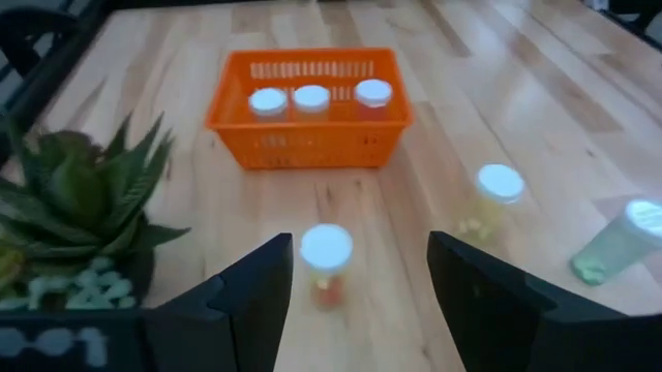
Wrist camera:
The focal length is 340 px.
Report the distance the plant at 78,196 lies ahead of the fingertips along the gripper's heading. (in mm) 38 millimetres
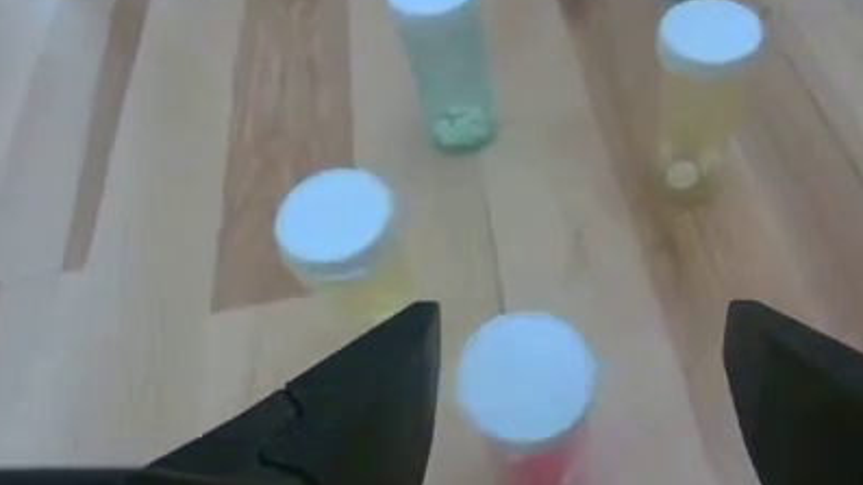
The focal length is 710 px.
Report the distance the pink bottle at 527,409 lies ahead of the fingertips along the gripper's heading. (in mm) 10 millimetres
